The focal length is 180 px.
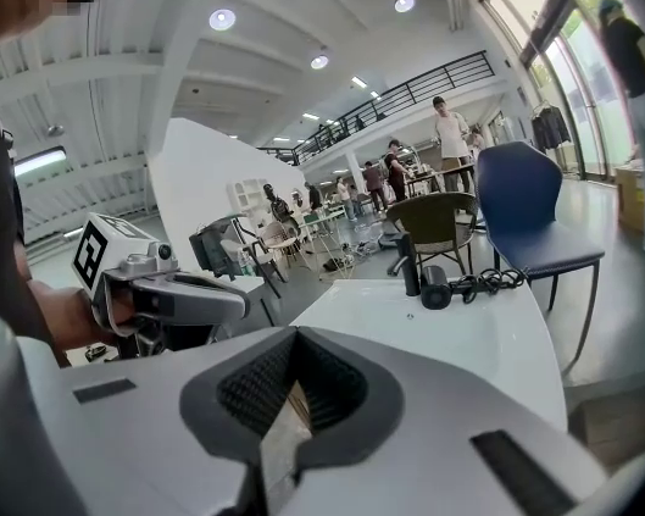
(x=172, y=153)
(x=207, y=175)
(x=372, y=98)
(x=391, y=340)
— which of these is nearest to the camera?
(x=391, y=340)

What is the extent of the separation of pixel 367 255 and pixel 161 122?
9.929 feet

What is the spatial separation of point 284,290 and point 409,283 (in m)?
1.835

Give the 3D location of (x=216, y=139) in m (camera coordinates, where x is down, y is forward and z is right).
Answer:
(-2.613, 3.159, -2.326)

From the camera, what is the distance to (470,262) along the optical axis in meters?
1.158

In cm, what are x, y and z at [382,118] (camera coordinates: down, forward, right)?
(-435.8, 482.9, 203.3)

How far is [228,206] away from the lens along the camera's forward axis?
317.8 cm

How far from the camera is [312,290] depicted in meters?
1.962

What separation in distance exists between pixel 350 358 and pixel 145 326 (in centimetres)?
20.0

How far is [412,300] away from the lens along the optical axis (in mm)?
491

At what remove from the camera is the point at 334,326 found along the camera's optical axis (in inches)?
20.42

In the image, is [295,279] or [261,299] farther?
[295,279]

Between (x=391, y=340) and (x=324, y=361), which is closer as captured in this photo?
(x=324, y=361)

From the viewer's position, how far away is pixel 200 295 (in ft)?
0.438

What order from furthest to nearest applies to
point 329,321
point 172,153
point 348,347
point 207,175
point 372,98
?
1. point 372,98
2. point 207,175
3. point 172,153
4. point 329,321
5. point 348,347

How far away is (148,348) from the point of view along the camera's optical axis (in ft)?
0.404

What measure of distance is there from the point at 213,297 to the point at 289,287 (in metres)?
2.145

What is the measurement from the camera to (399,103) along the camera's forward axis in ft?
14.603

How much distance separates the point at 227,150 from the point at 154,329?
457.3 centimetres

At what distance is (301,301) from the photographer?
1806mm

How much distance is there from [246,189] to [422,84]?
586.5 centimetres

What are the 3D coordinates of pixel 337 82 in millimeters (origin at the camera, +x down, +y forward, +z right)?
(-5435, 4275, 621)

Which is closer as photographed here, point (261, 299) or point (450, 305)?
point (450, 305)
